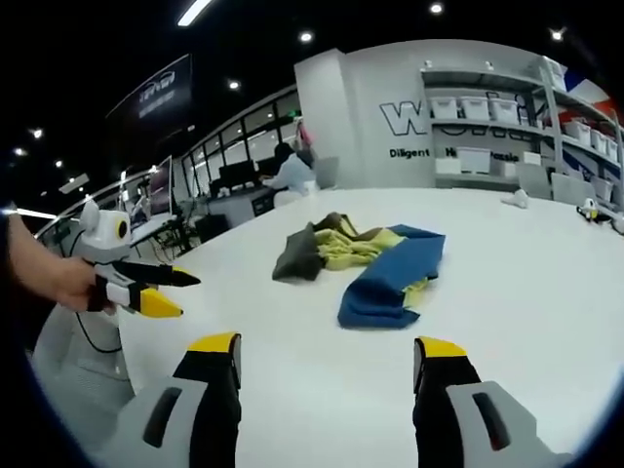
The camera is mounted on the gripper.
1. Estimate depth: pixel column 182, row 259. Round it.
57 centimeters
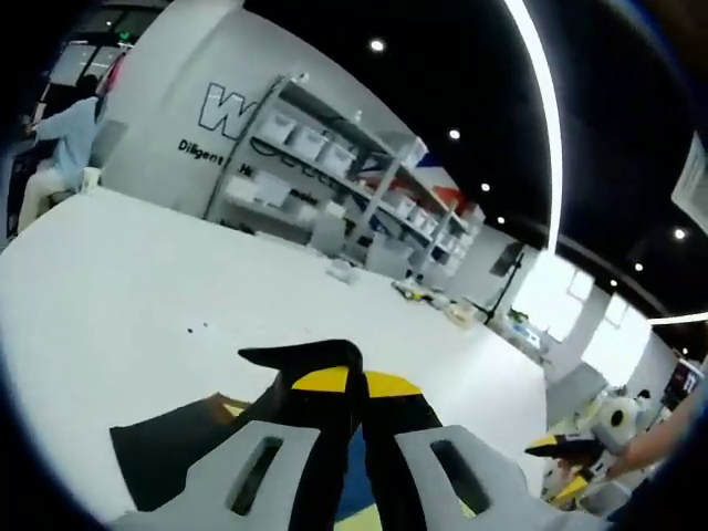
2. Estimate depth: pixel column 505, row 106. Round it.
201 centimeters
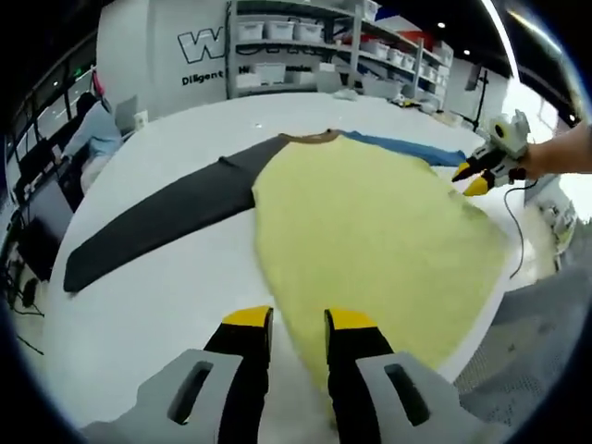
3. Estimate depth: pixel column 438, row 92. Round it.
304 centimeters
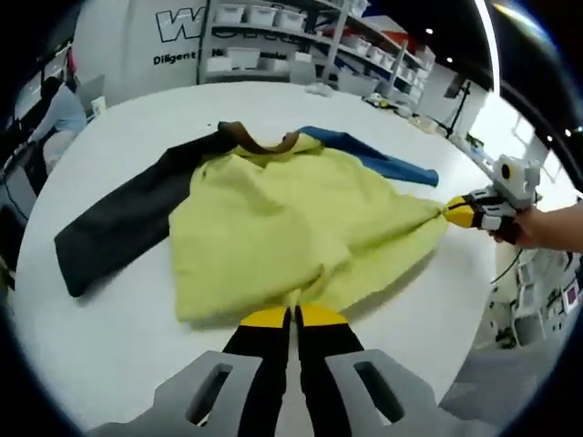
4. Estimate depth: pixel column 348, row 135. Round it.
36 centimeters
